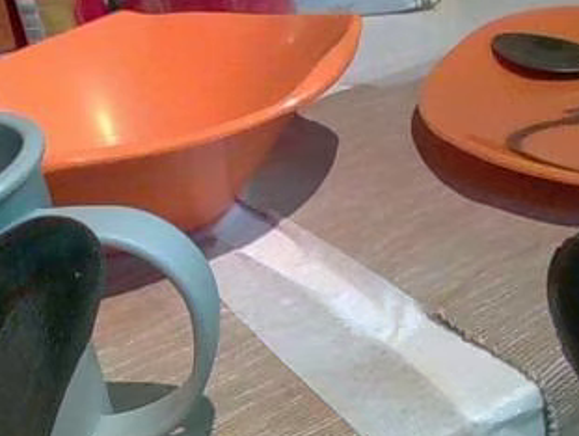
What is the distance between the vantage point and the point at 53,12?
18.20 inches

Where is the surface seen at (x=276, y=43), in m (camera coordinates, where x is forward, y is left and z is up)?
(0.331, 0.005, 0.077)

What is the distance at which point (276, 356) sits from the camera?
0.21 meters

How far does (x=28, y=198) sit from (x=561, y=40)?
317mm

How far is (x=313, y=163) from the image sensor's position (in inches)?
12.75

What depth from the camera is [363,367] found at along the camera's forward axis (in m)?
0.20

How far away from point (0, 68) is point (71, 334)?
0.29m

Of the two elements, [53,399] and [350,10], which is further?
[350,10]

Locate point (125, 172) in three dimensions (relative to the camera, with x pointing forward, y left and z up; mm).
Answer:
(213, 46, 13)

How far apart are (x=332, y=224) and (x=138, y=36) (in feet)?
0.53

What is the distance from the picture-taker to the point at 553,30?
0.40 metres

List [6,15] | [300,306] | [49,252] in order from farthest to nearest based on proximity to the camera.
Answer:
[6,15]
[300,306]
[49,252]

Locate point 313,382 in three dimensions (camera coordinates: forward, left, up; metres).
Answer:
(0.200, -0.007, -0.043)

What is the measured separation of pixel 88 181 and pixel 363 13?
0.39 m

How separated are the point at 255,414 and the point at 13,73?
22.9 cm

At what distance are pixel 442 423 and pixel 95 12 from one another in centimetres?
37.6

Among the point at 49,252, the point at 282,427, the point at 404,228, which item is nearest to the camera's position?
the point at 49,252

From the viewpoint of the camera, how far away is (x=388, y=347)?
209 mm

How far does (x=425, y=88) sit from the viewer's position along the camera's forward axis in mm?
355

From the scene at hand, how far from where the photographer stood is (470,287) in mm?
228

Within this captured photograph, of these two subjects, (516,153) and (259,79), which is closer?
(516,153)

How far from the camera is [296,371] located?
0.20 metres

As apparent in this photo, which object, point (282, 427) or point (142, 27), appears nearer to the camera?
point (282, 427)
